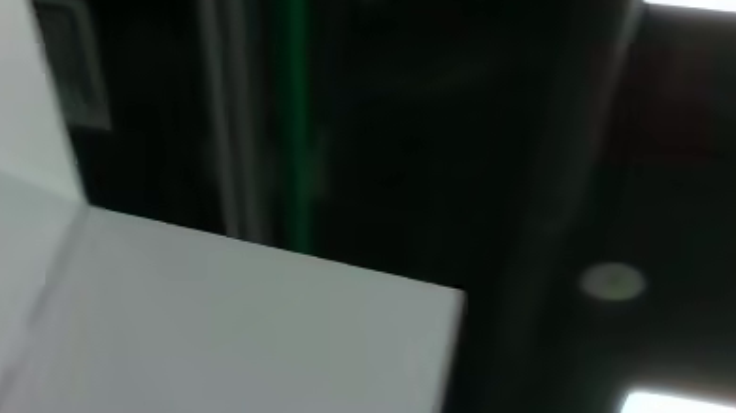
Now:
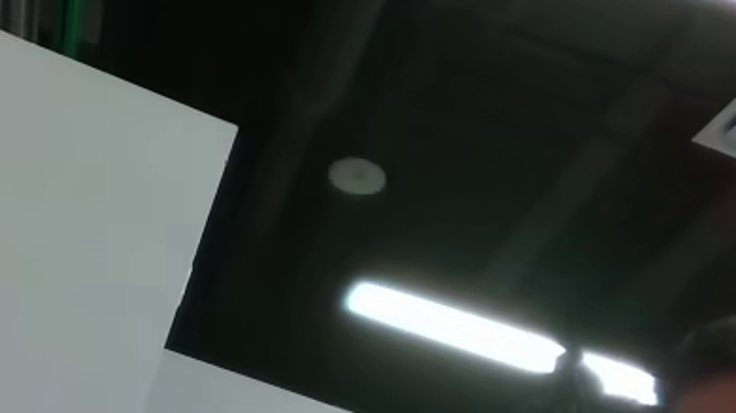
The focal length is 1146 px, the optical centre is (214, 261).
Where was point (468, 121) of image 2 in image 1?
[724, 212]
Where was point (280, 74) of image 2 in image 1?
[511, 194]
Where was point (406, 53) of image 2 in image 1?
[642, 154]
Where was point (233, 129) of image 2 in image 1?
[458, 297]
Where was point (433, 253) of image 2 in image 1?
[709, 352]
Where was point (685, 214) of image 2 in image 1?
out of view
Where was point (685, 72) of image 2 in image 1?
out of view
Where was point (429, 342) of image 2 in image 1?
out of view
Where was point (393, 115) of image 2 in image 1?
[639, 217]
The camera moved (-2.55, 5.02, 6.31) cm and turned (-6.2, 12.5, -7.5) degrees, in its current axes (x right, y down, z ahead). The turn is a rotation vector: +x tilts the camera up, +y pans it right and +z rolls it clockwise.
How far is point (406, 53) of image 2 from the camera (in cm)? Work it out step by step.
In image 1: (642, 154)
Lens distortion: small
With the camera's turn undone = (642, 154) rotated by (6.2, -12.5, 7.5) degrees = (396, 75)
Shift in y = 75 - 53 = 22 px
Pixels from centre = 75 - 261 = -186 px
Depth = (focal length · move down - pixels from centre · move ahead) / shift = (1146 · 5.02 - (-186) · 6.31) / 22 = (5752.92 - (-1173.66)) / 22 = 6926.58 / 22 = 314.8 cm
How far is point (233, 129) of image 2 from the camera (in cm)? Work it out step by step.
In image 1: (458, 297)
Lens distortion: small
With the camera's turn undone = (458, 297) rotated by (6.2, -12.5, 7.5) degrees = (206, 188)
Shift in y = 188 - 129 = 59 px
Pixels from centre = 188 - 261 = -73 px
Depth = (focal length · move down - pixels from centre · move ahead) / shift = (1146 · 5.02 - (-73) · 6.31) / 59 = (5752.92 - (-460.63)) / 59 = 6213.55 / 59 = 105.3 cm
